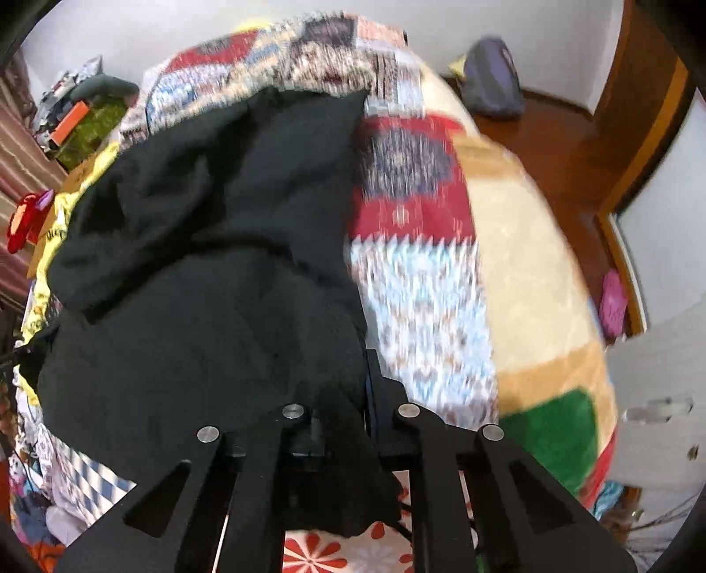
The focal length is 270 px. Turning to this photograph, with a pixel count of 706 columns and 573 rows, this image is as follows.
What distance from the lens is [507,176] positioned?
0.250 m

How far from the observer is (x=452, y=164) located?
9.90 inches

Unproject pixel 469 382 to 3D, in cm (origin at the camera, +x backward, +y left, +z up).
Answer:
(-15.6, -8.1, -5.9)

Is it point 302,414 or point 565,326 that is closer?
point 302,414

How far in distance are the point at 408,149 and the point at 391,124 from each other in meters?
0.056

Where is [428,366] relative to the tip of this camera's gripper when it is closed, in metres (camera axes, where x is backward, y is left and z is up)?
(-0.034, -0.052, -0.011)

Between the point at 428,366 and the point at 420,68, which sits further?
the point at 420,68

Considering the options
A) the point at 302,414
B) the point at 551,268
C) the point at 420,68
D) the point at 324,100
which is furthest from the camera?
the point at 420,68

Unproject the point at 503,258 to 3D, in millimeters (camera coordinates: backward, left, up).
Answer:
(-204, -136, 28)

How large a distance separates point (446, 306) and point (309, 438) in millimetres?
142

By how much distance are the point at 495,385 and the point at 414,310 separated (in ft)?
0.257

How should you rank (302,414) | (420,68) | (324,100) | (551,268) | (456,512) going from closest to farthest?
(456,512), (302,414), (551,268), (324,100), (420,68)

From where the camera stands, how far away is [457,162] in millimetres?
254

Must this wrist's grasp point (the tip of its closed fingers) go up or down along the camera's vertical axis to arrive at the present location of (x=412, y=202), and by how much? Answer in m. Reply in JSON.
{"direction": "up", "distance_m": 0.116}

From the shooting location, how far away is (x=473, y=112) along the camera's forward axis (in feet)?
3.294

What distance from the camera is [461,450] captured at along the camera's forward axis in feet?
0.213

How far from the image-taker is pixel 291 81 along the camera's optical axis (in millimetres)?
385

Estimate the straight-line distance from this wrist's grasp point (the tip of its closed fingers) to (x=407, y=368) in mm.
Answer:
52

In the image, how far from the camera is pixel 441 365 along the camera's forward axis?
163 mm

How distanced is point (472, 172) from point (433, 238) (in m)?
0.112

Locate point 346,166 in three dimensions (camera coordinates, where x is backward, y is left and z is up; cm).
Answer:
(-21.7, -0.1, 10.7)

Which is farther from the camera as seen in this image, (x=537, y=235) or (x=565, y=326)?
(x=537, y=235)

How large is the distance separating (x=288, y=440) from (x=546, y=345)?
0.632ft

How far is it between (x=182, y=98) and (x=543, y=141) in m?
1.458

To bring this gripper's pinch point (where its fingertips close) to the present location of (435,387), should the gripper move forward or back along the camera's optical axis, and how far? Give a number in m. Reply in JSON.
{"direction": "forward", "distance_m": 0.027}

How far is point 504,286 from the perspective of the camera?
19.3 centimetres

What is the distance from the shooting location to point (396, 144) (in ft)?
0.875
